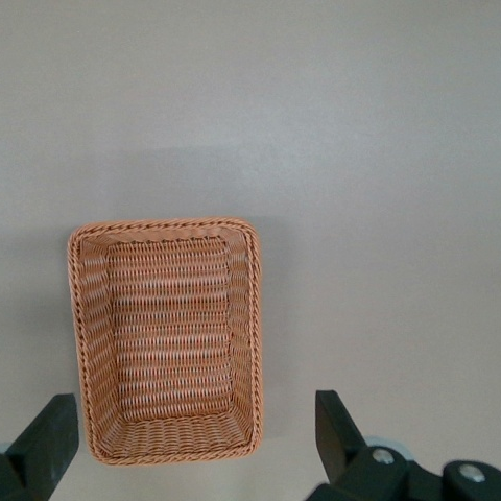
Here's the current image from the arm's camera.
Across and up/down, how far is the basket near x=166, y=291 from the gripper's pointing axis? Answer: 6.7 cm left, 4.4 cm down
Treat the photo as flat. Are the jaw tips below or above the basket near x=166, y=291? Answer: below
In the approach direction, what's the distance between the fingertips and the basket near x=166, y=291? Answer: ~41.1 cm
